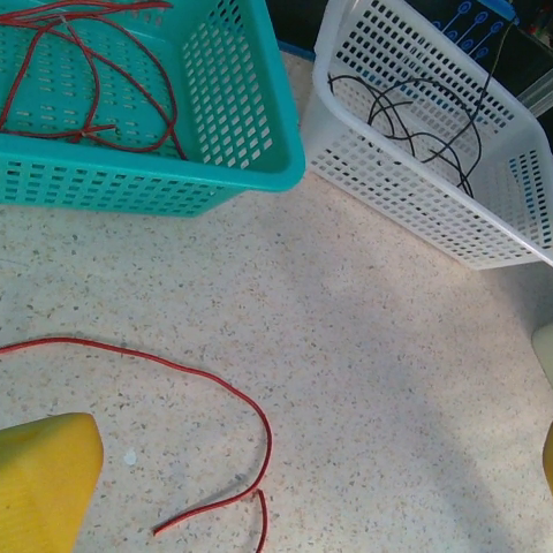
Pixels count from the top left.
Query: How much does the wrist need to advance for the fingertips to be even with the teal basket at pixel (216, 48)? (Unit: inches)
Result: About 14.1 in
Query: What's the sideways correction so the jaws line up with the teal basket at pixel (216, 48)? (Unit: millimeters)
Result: Left by 92 mm
